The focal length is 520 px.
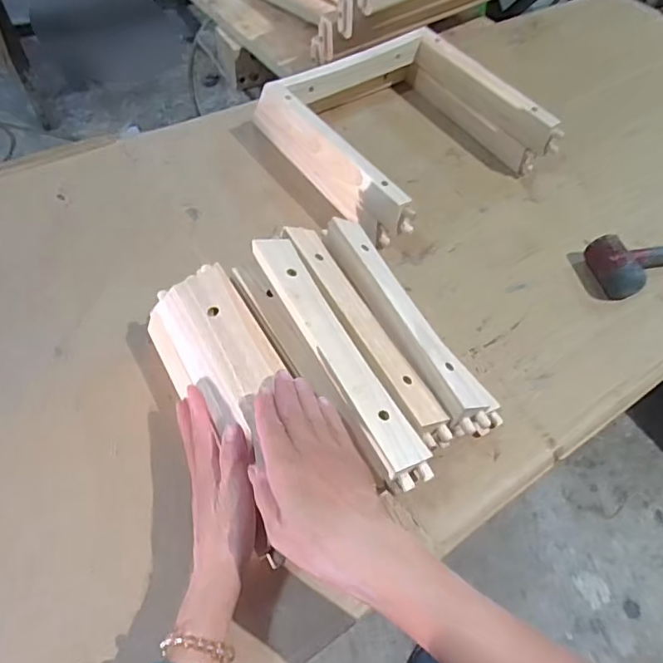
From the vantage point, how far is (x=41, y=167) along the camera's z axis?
68.2 centimetres

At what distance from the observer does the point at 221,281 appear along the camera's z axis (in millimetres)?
484

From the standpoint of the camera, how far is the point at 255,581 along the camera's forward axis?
0.438 meters

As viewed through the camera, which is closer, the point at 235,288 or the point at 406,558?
the point at 406,558

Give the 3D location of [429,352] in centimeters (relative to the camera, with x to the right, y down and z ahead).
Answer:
(8.9, 1.9, 47.0)

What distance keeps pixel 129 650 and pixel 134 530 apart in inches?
3.54

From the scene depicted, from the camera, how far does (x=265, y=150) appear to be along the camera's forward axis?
2.454 feet

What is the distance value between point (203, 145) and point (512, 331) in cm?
48.7

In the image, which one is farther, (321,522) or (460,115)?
(460,115)

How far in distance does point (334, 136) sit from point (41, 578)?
537 mm

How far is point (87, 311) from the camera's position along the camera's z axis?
1.867ft

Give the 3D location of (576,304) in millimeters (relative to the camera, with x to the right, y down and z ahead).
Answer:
(295, -33, 625)

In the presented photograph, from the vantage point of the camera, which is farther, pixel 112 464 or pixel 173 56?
pixel 173 56

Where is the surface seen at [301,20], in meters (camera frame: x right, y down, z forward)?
(-0.057, -0.586, 0.975)

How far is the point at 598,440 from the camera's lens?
1.360 metres

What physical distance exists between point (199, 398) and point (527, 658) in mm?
299

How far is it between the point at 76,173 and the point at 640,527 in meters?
1.406

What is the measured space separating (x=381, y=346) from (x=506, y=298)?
232 mm

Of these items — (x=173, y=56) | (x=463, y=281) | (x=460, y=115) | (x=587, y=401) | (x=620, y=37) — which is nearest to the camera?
(x=587, y=401)

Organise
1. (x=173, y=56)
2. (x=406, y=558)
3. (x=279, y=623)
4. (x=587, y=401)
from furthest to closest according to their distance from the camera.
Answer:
(x=173, y=56) → (x=587, y=401) → (x=279, y=623) → (x=406, y=558)

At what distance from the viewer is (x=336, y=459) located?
35.8 centimetres

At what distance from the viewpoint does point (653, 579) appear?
119.2 centimetres

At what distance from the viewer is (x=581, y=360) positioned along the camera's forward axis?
582 millimetres
